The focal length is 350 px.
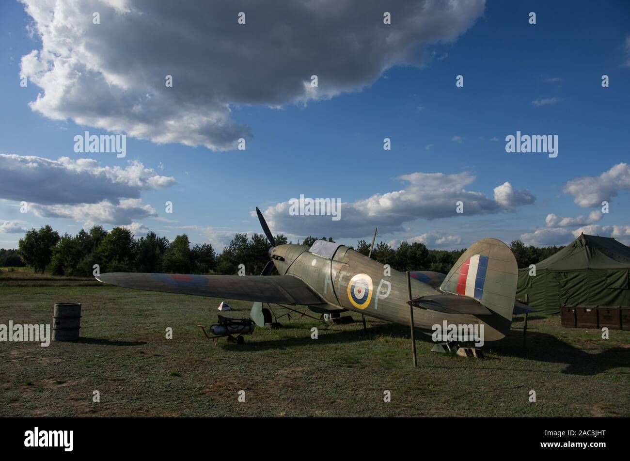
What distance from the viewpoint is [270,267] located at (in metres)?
14.7

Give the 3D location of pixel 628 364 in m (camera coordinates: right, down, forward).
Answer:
(6.62, 2.82, 7.36)

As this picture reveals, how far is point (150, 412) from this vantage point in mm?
4461

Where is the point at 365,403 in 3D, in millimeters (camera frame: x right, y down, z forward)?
(713, 2451, 4953)

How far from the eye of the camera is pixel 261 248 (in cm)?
4078

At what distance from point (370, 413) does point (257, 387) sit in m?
1.95

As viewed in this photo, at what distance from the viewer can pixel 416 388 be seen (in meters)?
5.66

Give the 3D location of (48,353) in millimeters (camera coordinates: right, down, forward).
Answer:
(-5626, 2585, 7352)

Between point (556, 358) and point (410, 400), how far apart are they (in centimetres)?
484

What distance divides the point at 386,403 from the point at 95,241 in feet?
185

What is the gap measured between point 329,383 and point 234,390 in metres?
1.54

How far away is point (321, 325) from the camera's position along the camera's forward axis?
12023 mm

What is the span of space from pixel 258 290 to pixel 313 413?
5.98 m

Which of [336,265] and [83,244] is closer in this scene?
[336,265]

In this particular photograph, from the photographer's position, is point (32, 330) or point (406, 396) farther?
point (32, 330)

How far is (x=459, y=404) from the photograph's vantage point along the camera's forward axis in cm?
499

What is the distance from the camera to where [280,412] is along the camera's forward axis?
4578 mm

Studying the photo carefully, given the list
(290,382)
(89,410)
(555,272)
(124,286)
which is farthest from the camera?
(555,272)

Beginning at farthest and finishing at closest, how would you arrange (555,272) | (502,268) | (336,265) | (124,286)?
(555,272) → (336,265) → (124,286) → (502,268)

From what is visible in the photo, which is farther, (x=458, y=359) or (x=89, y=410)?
(x=458, y=359)

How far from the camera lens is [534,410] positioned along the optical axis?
470 centimetres
